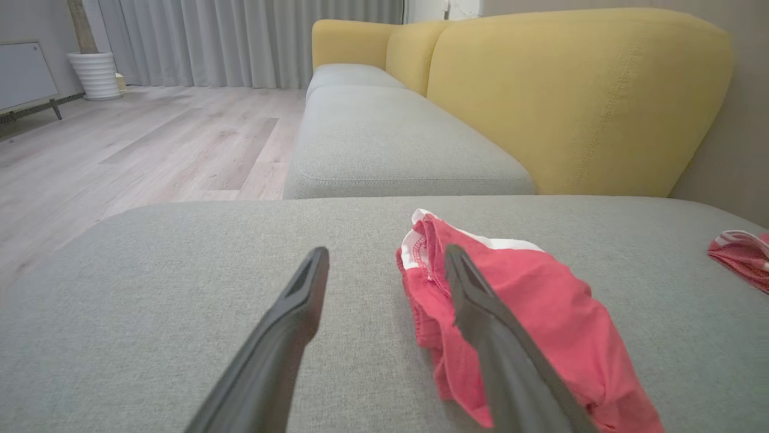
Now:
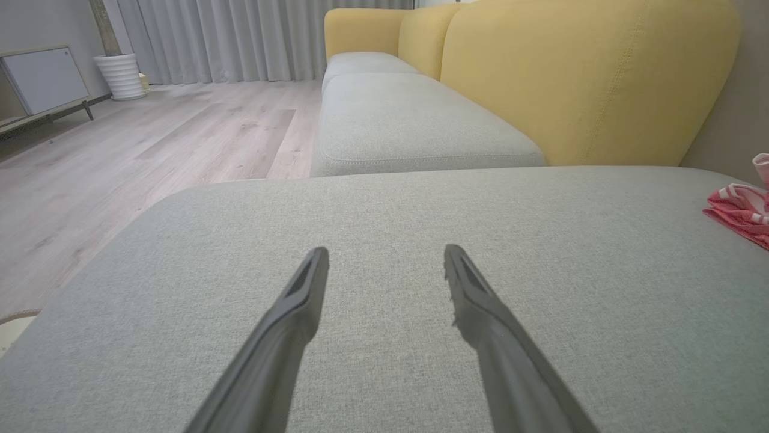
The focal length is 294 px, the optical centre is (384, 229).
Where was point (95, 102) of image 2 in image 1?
[65, 101]
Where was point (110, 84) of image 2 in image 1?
[84, 83]
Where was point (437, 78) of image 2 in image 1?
[424, 94]
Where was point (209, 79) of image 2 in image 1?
[190, 83]
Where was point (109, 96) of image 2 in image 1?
[82, 95]
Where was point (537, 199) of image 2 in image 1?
[533, 238]
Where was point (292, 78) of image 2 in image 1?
[277, 86]
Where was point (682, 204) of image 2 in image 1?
[686, 245]
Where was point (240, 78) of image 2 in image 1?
[223, 83]
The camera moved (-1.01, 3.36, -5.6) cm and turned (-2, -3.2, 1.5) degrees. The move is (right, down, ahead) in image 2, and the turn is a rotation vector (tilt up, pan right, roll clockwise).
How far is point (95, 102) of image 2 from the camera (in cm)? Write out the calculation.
Match in image 1: (65, 101)
Lens distortion: too large to triangulate
Estimated depth ~ 250.2 cm
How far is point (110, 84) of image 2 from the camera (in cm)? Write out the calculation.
Match in image 1: (84, 83)
Lens distortion: too large to triangulate
Estimated depth ~ 253.2 cm
